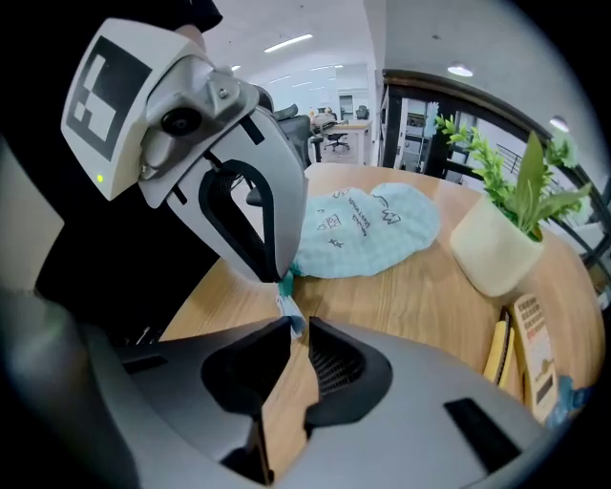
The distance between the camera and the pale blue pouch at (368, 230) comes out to 5.4 inches.
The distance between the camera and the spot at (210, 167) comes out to 3.3 inches.
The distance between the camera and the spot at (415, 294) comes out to 4.5 inches.
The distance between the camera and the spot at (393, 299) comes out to 4.6 inches.
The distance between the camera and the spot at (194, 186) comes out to 3.6 inches.
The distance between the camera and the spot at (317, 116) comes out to 46.7 inches.
